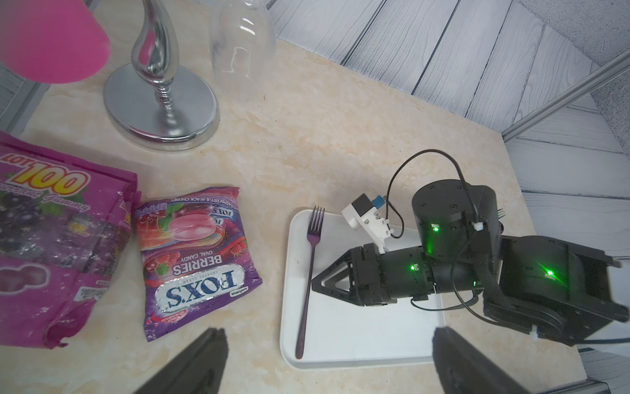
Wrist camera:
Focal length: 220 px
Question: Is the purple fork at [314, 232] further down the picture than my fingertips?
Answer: No.

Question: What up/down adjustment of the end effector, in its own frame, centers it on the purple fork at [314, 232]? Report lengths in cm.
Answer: You'd move 11.0 cm down.

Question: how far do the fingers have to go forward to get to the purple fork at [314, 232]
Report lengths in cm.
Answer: It's 24.1 cm.

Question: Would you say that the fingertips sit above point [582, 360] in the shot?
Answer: Yes.

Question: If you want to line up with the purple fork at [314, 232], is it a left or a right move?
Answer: Left!

